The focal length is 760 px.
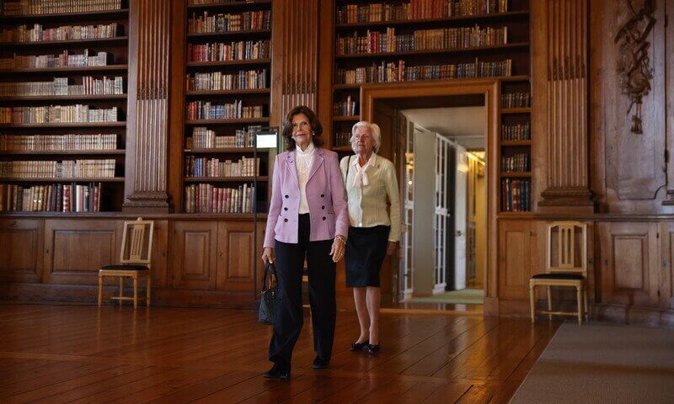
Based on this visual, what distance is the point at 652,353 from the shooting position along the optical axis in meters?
4.73

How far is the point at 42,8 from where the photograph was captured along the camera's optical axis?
8719 mm

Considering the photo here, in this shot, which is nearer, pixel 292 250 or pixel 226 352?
pixel 292 250

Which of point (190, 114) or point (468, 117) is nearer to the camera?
point (190, 114)

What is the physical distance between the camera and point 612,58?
7121 mm

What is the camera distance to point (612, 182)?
7.12 meters

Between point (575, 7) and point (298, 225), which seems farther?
point (575, 7)

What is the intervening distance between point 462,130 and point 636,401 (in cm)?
880

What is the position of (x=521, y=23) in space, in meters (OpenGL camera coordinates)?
(1.85, 1.78, -7.64)

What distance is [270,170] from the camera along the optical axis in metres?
7.91

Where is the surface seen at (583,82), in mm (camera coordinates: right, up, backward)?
(2315, 1128, -7180)

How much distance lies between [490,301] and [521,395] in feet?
13.8

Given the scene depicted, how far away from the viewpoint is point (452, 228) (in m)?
12.0

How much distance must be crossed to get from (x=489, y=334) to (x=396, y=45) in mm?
3448

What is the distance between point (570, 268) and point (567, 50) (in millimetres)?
2065

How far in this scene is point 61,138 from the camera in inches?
341

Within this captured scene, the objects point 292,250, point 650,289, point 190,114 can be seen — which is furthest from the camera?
point 190,114

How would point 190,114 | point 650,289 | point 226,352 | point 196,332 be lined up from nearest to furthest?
point 226,352 → point 196,332 → point 650,289 → point 190,114

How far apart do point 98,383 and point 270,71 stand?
533cm

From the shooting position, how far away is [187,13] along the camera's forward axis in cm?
844

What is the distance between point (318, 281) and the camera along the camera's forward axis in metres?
3.76

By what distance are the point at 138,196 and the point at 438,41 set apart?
356cm

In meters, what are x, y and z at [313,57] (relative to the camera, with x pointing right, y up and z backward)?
(-0.24, 1.50, -7.93)
